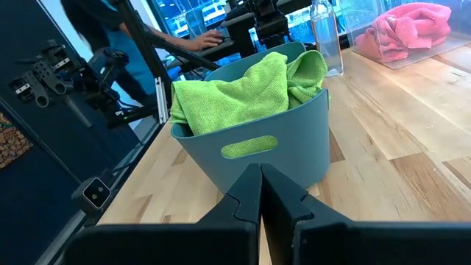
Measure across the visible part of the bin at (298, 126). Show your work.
Physical size ~ 14.9 cm
Edges: (199, 165), (328, 135)
Size in pixels = sqrt((328 - 199)**2 + (165 - 135)**2) = 132 px
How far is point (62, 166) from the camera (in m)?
2.034
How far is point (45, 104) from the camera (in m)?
0.623
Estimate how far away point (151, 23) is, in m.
3.404
